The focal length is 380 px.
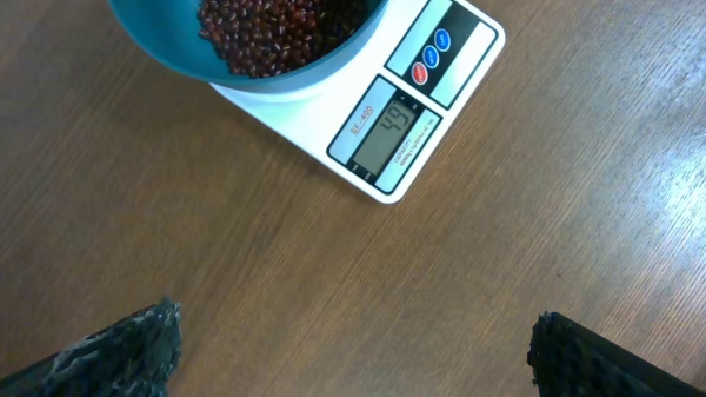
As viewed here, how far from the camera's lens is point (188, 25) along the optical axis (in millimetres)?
256

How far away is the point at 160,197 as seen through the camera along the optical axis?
0.997 feet

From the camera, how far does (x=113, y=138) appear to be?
31.2cm

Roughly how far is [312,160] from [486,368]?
0.644 ft

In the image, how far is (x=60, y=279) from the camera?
1.013ft

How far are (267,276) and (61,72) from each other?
0.245m

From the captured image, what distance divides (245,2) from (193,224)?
16.6cm

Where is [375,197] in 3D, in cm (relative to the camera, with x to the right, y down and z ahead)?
(1.6, -0.1, 27.0)

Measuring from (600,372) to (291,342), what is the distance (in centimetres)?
24.3

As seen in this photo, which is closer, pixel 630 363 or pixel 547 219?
pixel 630 363

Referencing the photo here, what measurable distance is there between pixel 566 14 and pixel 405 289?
0.778 ft

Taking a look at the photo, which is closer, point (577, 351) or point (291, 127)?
point (577, 351)

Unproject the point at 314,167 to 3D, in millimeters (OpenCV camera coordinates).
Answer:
(-29, -23, 292)

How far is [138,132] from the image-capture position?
0.310 m

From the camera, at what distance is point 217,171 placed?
0.985ft

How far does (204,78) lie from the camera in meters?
0.195

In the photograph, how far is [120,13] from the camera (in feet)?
0.663

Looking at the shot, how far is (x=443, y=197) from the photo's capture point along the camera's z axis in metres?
0.280

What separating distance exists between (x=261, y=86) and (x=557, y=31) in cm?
22.5

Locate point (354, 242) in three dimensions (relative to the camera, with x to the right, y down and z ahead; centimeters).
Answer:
(0.2, 3.2, 28.5)
